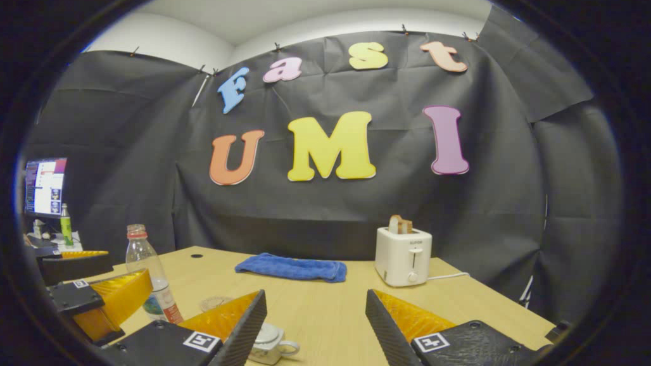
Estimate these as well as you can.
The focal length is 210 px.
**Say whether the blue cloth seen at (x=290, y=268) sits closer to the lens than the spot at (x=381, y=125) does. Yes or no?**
Yes.

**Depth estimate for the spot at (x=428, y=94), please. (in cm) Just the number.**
69.2

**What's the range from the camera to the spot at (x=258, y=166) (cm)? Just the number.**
88.4

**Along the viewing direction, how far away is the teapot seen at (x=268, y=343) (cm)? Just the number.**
16.4

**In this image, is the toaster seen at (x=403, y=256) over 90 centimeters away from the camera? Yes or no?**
No.

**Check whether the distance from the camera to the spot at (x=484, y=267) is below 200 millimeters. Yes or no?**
No.

